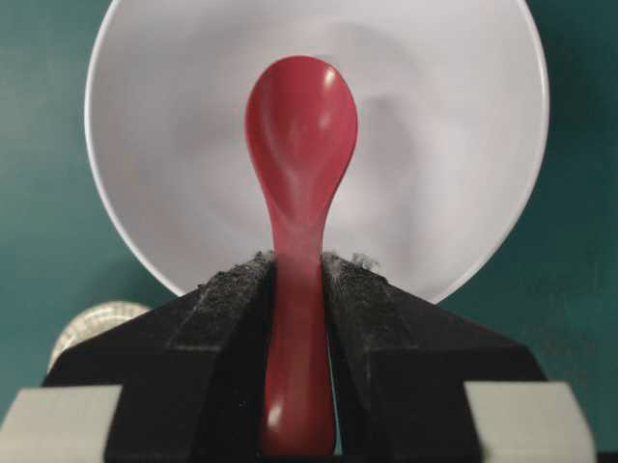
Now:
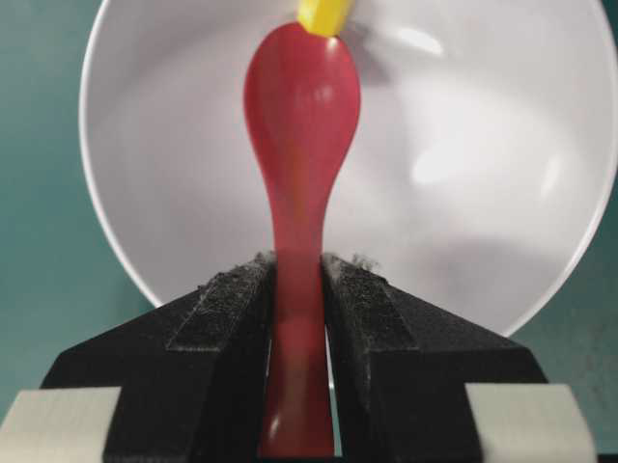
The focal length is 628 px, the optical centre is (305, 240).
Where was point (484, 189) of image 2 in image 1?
[435, 189]
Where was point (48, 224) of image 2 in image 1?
[32, 234]
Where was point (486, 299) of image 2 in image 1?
[437, 268]
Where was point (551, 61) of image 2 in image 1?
[488, 74]
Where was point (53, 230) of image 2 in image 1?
[36, 240]
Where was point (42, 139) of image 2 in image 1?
[42, 153]
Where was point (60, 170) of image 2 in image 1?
[53, 182]
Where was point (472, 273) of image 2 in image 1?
[425, 253]
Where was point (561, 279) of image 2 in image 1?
[502, 233]
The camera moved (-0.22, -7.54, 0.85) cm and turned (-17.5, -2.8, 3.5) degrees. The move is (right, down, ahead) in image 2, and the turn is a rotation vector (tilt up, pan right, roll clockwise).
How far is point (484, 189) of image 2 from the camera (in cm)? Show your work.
Match in image 1: (435, 189)
Lens distortion: small
Corrected for the turn = (435, 189) rotated by (17.5, 2.8, -3.5) degrees = (469, -27)
Disparity in y = -27 − 189 = -216 px
Pixels from centre = -27 − 240 = -267 px
Depth = (focal length × move down − pixels from centre × move ahead) / disparity = (628 × (-7.54) − (-267) × 0.85) / (-216) = (-4735.12 − (-226.95)) / (-216) = -4508.17 / (-216) = 20.9 cm
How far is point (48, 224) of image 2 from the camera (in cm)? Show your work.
Match in image 1: (32, 234)
Lens distortion: small
Corrected for the turn = (32, 234) rotated by (17.5, 2.8, -3.5) degrees = (50, 54)
Disparity in y = 54 − 224 = -170 px
Pixels from centre = 54 − 240 = -186 px
Depth = (focal length × move down − pixels from centre × move ahead) / disparity = (628 × (-7.54) − (-186) × 0.85) / (-170) = (-4735.12 − (-158.1)) / (-170) = -4577.02 / (-170) = 26.9 cm
